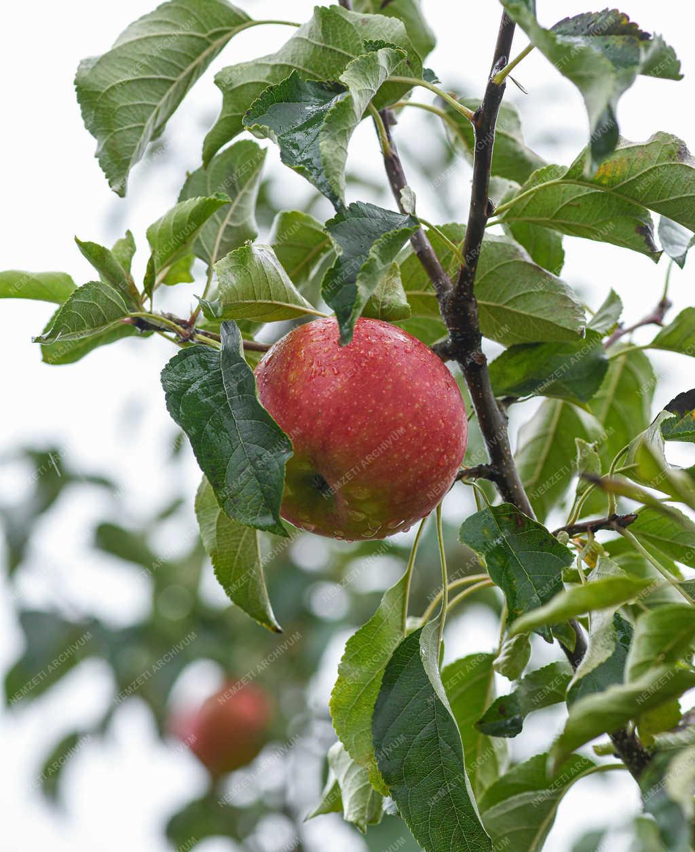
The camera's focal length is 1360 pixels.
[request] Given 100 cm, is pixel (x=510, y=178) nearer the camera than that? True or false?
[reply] True
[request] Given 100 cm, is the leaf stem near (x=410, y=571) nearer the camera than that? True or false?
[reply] True
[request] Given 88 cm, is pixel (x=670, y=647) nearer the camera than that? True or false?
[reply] True
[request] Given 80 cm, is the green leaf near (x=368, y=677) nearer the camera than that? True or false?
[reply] True
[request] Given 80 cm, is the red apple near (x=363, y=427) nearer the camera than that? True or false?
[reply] True
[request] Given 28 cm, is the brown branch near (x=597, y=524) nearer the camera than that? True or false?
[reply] False
